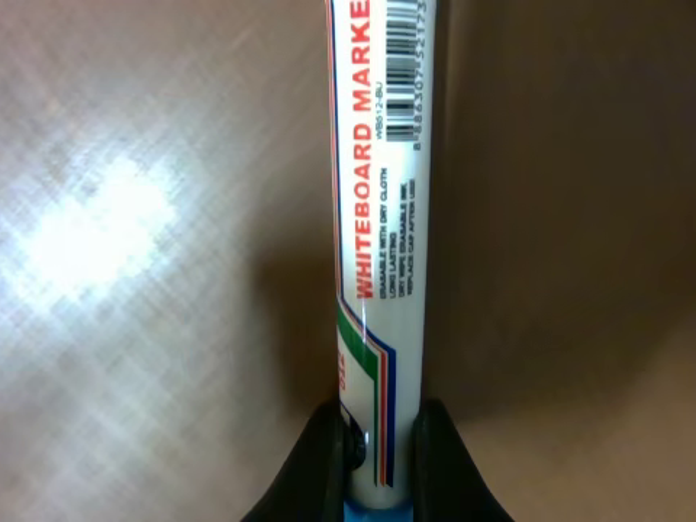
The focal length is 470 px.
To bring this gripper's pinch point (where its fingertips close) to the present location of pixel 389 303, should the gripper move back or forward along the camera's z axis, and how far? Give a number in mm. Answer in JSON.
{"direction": "back", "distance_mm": 22}

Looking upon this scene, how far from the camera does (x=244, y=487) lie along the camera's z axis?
10.5cm

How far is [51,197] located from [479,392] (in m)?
0.089

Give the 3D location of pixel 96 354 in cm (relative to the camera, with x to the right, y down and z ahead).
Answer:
(-4.8, 1.8, 9.2)

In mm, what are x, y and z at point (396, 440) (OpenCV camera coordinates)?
(8, 31, 81)

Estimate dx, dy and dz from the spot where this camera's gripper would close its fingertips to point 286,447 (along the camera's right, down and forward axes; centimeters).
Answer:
(-1.7, 0.6, 0.7)

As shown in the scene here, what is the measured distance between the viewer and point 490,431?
103 mm

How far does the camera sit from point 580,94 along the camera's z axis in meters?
0.081

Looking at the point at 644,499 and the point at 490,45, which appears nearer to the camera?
the point at 490,45

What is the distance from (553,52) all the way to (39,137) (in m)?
0.087

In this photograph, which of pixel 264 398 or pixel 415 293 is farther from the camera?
pixel 264 398

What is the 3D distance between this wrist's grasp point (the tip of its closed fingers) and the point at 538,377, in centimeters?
3.9

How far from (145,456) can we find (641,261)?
110mm

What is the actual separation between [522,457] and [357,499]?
4.5 cm

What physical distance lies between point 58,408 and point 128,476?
21 mm

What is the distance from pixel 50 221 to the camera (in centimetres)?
8.3

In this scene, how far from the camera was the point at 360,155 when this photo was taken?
6.7 centimetres

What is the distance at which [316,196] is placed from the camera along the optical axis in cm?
8.5

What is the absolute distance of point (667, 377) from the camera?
10.2 cm

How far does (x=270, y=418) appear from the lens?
3.89 inches

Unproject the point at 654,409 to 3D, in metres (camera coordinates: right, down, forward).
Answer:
(0.071, 0.034, 0.104)

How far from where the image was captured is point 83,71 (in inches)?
3.02

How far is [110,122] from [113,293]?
0.030m

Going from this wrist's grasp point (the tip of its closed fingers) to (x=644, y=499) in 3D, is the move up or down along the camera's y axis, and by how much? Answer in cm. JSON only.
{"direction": "down", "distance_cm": 2.6}
